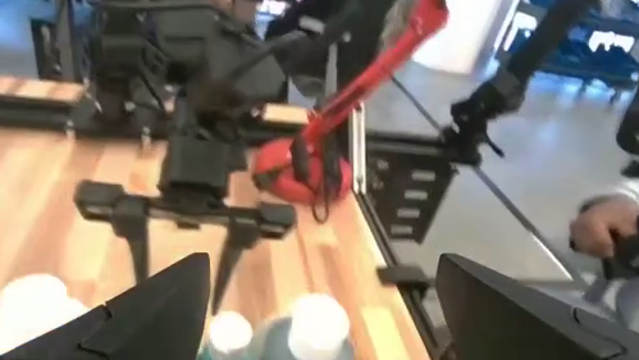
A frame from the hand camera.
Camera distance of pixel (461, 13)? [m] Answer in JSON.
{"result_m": 4.237}
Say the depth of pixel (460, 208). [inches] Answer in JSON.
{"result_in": 95.4}
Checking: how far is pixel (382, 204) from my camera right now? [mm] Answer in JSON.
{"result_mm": 802}
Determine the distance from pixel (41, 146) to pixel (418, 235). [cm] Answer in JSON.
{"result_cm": 68.0}
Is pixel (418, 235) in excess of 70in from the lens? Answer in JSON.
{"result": false}
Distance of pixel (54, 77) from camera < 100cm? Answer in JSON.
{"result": false}
